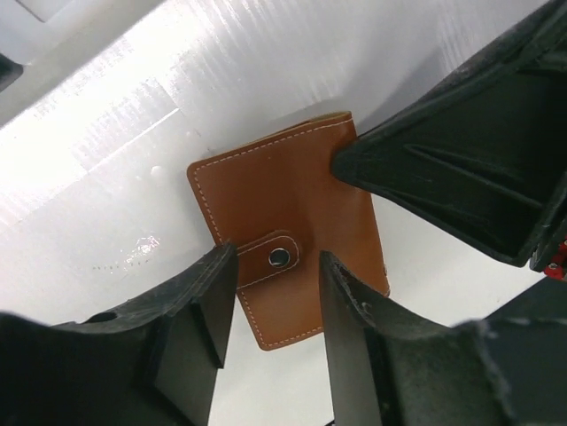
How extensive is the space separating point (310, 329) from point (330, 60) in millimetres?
134

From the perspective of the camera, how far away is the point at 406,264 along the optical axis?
206 mm

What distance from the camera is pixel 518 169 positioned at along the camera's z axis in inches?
4.36

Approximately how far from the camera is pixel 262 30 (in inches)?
5.69

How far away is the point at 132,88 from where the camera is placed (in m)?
0.143

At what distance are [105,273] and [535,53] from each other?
0.615 feet

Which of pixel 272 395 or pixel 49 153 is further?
pixel 272 395

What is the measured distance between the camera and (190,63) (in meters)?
0.144

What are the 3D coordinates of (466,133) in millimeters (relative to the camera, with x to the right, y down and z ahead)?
(60, -27, 115)

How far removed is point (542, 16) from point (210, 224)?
133 mm

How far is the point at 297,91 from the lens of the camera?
0.514ft

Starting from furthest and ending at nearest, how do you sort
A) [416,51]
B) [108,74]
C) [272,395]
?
[272,395]
[416,51]
[108,74]

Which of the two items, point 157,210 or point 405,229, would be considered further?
point 405,229

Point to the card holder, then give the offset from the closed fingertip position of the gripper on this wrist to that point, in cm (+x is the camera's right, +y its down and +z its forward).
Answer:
[288,231], offset (0.6, -0.9, 1.4)

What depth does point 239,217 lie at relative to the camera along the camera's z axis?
157mm

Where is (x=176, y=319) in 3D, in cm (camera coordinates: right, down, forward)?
(-2.4, 2.2, 7.5)

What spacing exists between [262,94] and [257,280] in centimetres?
8.7

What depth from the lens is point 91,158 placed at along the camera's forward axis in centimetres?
15.0
